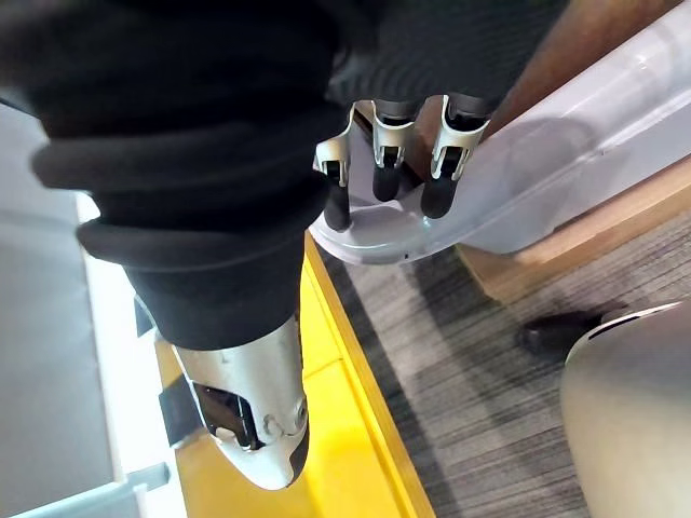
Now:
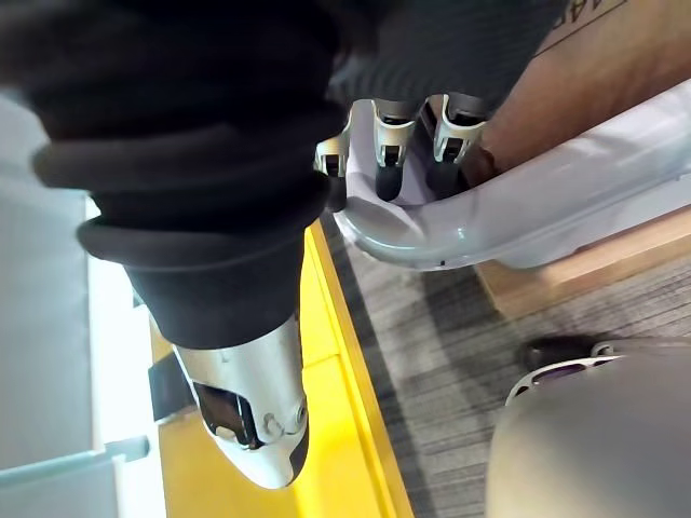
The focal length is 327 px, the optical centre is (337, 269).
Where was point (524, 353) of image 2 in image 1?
[522, 336]
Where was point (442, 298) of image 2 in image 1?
[437, 291]
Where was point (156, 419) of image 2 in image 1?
[171, 443]
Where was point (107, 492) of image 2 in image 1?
out of view
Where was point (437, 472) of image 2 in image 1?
[453, 463]
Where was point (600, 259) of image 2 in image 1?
[579, 236]
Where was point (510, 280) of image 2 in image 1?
[495, 266]
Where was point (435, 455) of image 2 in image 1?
[449, 447]
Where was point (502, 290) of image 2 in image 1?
[490, 277]
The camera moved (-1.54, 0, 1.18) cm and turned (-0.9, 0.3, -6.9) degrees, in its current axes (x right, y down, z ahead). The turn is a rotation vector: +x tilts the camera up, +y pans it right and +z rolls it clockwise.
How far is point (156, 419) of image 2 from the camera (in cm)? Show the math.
In image 1: (171, 443)
Lens distortion: small
Without the rotation = (171, 443) rotated by (0.9, -0.3, 6.9) degrees = (151, 416)
Disparity in x = 151 - 156 = -5 px, too small to triangulate
Depth by eye ≈ 60.2 cm
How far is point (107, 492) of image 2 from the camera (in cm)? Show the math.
In image 1: out of view, so can't triangulate
Depth by eye ≈ 79.1 cm
